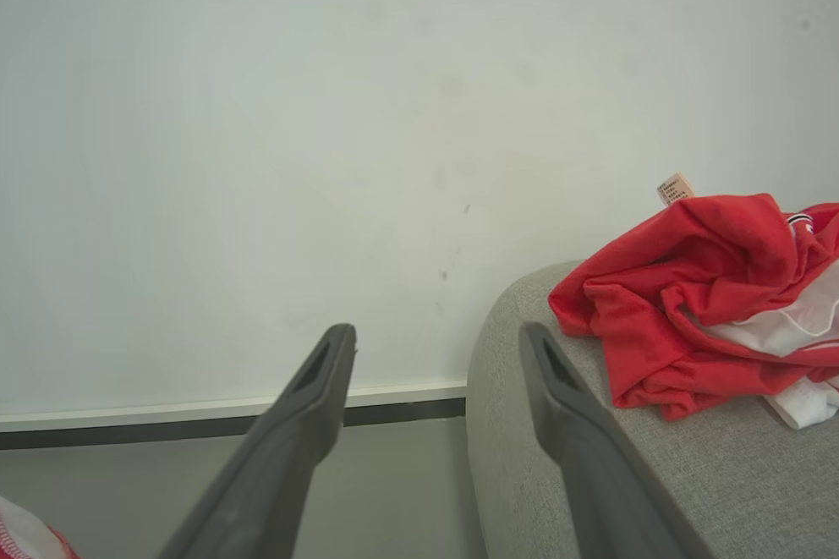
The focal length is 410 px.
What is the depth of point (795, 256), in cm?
16.9
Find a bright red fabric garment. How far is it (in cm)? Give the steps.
Pixel: (716, 264)
Edges: (753, 196), (780, 392)
Size in the image = √((780 − 753)² + (392 − 196)²) = 198 px
Actual size ≈ 9.5 cm
Distance from the camera = focal length × actual size ÷ size in the image = 410 × 9.5 ÷ 198 = 19.7 cm
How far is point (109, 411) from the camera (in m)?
0.582
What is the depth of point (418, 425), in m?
0.649
